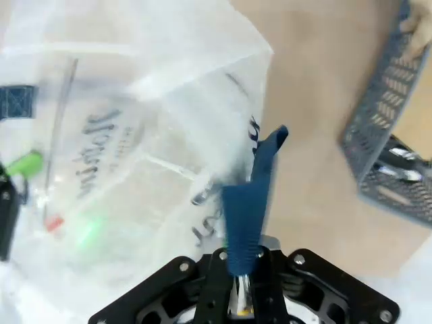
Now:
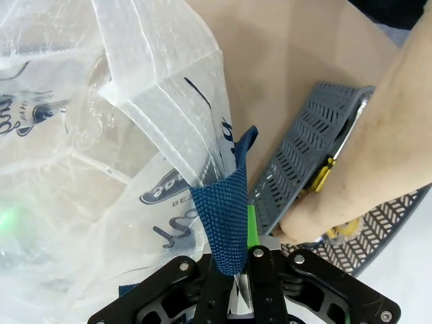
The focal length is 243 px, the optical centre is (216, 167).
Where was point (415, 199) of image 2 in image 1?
out of view
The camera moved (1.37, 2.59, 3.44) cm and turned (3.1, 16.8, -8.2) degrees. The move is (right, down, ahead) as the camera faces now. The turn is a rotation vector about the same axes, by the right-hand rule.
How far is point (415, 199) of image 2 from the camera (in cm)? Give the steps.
Match in image 1: out of view, so can't triangulate
Depth ~ 27.7 cm
